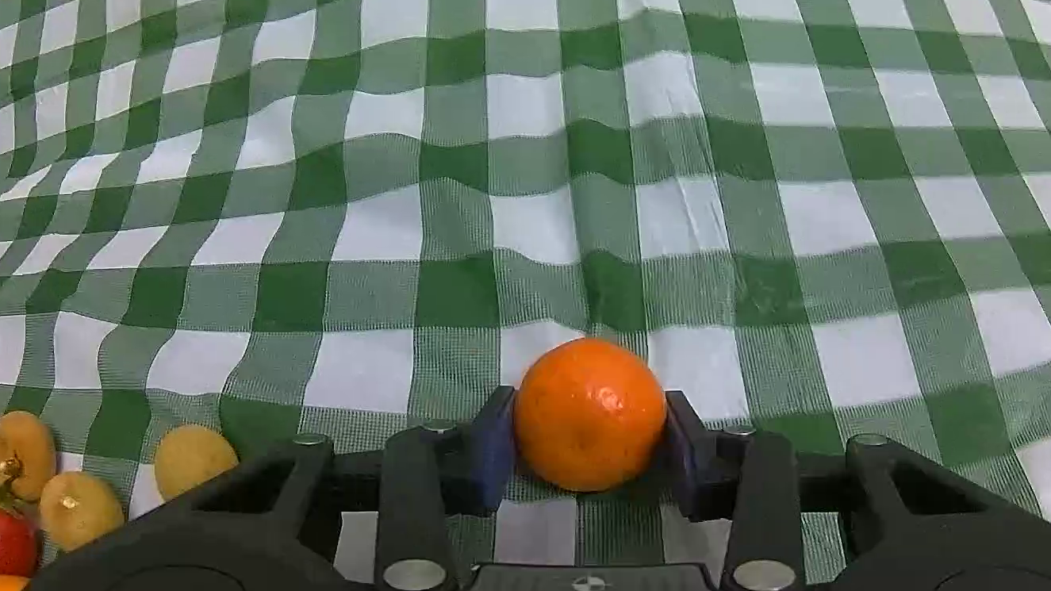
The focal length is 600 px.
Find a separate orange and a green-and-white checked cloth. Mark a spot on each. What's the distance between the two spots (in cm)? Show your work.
Separate orange: at (590, 407), depth ≈ 12.2 cm
Green-and-white checked cloth: at (815, 70), depth ≈ 23.5 cm
Gap across the image ≈ 14.9 cm
Depth gap = 23.5 - 12.2 = 11.3 cm
Distance = √(gap across the image² + depth gap²) = √(14.9² + 11.3²) = 18.7 cm
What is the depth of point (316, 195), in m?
0.213
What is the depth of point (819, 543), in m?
0.125
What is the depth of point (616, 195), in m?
0.212
